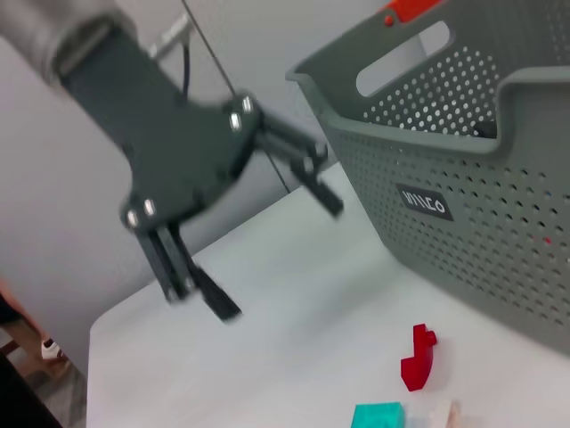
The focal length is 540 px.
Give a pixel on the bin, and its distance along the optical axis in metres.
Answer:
(463, 178), 0.296 metres

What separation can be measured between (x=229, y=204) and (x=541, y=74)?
0.615 m

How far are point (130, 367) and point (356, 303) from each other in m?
0.266

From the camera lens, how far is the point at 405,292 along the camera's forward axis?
18.14 inches

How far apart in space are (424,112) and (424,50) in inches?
12.27

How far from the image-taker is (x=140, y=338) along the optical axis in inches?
24.79

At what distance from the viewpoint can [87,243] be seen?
74.3cm

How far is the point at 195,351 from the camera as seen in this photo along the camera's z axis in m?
0.545

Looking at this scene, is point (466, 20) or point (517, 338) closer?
point (517, 338)

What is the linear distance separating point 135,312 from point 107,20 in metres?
0.456

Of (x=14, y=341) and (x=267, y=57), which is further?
(x=14, y=341)

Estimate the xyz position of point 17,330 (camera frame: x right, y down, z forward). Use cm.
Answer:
(-112.1, 46.3, 223.7)

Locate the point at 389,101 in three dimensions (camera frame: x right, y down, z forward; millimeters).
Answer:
(95, -112, 521)

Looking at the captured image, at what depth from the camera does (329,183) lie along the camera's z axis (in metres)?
0.735

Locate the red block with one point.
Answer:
[418, 359]

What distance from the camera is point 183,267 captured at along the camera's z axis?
1.043 ft

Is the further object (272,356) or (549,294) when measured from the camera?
(272,356)

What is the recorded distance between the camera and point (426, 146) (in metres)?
0.297

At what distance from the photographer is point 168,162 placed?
1.019 feet
